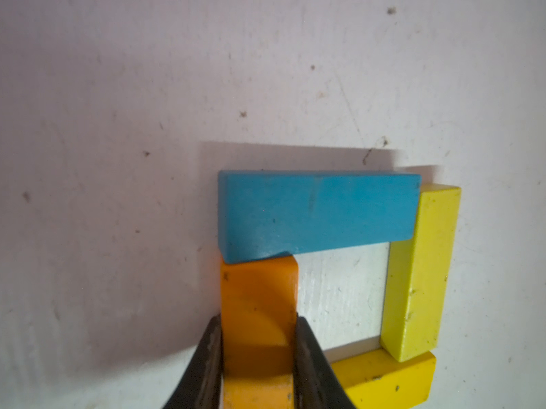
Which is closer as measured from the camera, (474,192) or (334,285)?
(334,285)

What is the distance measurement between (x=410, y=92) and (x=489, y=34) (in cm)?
5.8

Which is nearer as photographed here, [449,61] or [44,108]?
[44,108]

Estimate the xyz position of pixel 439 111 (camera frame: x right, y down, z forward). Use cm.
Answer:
(8.1, -4.3, 12.0)

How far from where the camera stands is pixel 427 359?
5.45 inches

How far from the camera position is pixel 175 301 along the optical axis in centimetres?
8.7

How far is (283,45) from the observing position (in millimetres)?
82

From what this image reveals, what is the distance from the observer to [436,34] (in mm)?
110

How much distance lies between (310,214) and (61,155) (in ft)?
0.267

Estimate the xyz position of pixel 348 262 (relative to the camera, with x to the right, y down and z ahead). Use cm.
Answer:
(3.7, 2.7, 11.8)

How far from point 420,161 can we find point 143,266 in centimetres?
13.5

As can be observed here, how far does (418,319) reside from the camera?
0.128 m

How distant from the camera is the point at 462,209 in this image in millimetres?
145

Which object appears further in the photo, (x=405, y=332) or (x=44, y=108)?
(x=405, y=332)

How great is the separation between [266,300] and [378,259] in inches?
2.84

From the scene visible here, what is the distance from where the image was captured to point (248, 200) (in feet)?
0.247

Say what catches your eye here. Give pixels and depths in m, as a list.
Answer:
- blue block (315, 212): 0.085 m
- orange block (258, 290): 0.081 m

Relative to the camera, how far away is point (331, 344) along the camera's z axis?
12.5 centimetres
